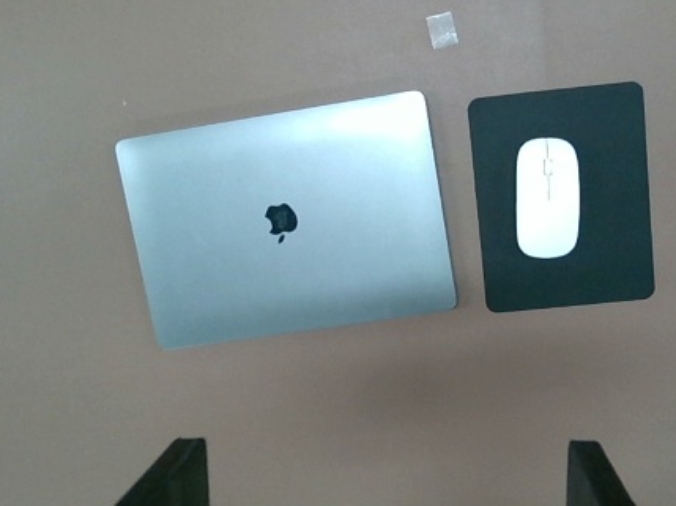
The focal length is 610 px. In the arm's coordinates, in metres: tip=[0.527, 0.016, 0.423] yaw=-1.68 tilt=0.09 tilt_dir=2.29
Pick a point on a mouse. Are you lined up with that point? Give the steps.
Mouse: at (549, 197)
Spot straight below the gripper: (444, 221)
Error right in the picture ~ 0.099 m
Error up in the picture ~ 0.020 m
Picture right, in the arm's axes = (cos(yaw), sin(yaw)) = (cos(-1.68), sin(-1.68)) = (-0.109, -0.994)
Picture up, in the arm's axes = (-sin(yaw), cos(yaw)) = (0.994, -0.109)
Move = error right * picture right + error up * picture up = 0.099 * (-0.109, -0.994) + 0.020 * (0.994, -0.109) = (0.009, -0.101) m
Target = tip + move = (0.527, 0.016) + (0.009, -0.101) = (0.536, -0.085) m
Distance to move = sqrt(0.009**2 + (-0.101)**2) = 0.101 m
Lined up (within 0.02 m)? 0.101 >= 0.02, so no
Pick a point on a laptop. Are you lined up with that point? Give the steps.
Laptop: at (286, 219)
Spot straight below the gripper: (444, 221)
Error right in the picture ~ -0.150 m
Error up in the picture ~ 0.004 m
Picture right, in the arm's axes = (cos(yaw), sin(yaw)) = (cos(-1.68), sin(-1.68)) = (-0.109, -0.994)
Picture up, in the arm's axes = (-sin(yaw), cos(yaw)) = (0.994, -0.109)
Move = error right * picture right + error up * picture up = -0.150 * (-0.109, -0.994) + 0.004 * (0.994, -0.109) = (0.020, 0.149) m
Target = tip + move = (0.527, 0.016) + (0.020, 0.149) = (0.547, 0.165) m
Distance to move = sqrt(0.020**2 + 0.149**2) = 0.150 m
Lined up (within 0.02 m)? 0.150 >= 0.02, so no
